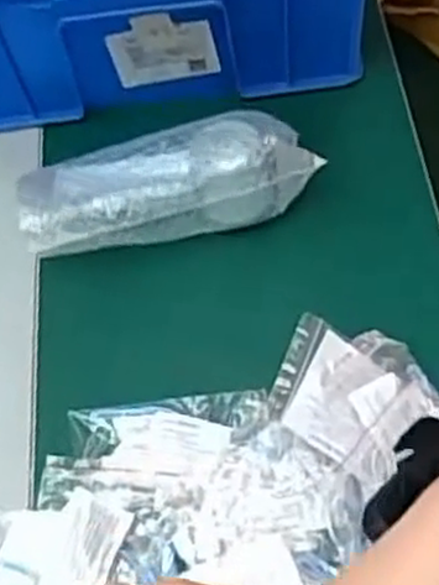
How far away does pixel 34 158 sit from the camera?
0.72m

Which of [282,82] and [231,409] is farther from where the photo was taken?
[282,82]

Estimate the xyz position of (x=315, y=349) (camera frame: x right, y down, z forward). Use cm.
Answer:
(6.1, 3.5, 57.1)

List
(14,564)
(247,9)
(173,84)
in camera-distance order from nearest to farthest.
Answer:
(14,564) → (247,9) → (173,84)

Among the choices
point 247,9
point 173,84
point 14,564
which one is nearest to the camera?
point 14,564

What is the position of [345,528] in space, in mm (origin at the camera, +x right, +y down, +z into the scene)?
(74, 134, 536)

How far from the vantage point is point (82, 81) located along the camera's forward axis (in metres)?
0.70

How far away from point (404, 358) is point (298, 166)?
0.495ft

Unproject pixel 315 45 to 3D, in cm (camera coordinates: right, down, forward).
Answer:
(7.5, -19.4, 68.3)

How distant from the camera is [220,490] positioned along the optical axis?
569mm

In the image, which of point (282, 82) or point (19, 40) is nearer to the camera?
point (19, 40)

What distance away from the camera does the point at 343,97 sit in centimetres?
73.8

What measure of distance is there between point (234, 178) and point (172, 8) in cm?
12.9

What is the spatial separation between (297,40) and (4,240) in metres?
0.28

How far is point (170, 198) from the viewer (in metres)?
0.62

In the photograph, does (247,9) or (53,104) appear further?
(53,104)

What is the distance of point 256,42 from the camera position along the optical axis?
2.211 feet

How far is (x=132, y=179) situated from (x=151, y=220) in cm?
3.8

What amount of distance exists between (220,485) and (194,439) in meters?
0.04

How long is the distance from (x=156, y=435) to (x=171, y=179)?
0.564ft

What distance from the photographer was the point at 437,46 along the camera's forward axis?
1624 millimetres

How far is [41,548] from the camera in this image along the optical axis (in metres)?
0.58

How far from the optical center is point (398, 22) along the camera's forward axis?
5.244 ft
